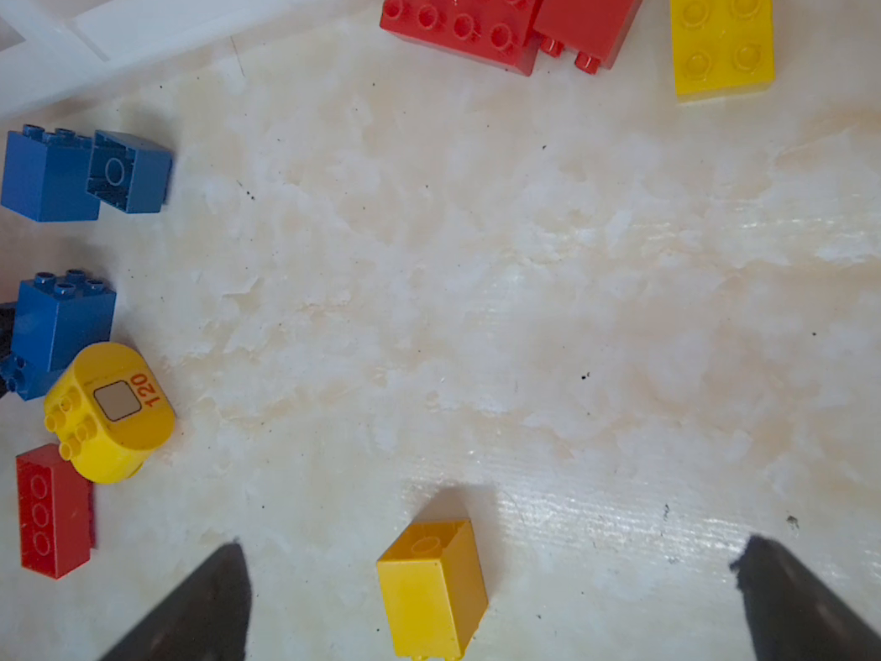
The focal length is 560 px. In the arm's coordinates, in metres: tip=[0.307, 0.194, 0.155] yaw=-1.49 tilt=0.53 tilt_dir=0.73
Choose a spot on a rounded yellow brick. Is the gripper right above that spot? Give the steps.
Rounded yellow brick: at (109, 412)
Where the gripper would land: (611, 378)
Error right in the image ≈ -0.248 m
Error up in the image ≈ -0.031 m
Image right, in the arm's axes = (cos(yaw), sin(yaw)) = (cos(-1.49), sin(-1.49)) = (0.081, -0.997)
Image up, in the arm's axes = (-sin(yaw), cos(yaw)) = (0.997, 0.081)
Move = error right × image right + error up × image up = -0.248 × (0.081, -0.997) + (-0.031) × (0.997, 0.081) = (-0.051, 0.245) m
New position = tip + move = (0.307, 0.194) + (-0.051, 0.245) = (0.256, 0.439) m
Distance to move = √((-0.051)² + 0.245²) = 0.250 m
Lined up (within 0.02 m)? 0.250 ≥ 0.02, so no
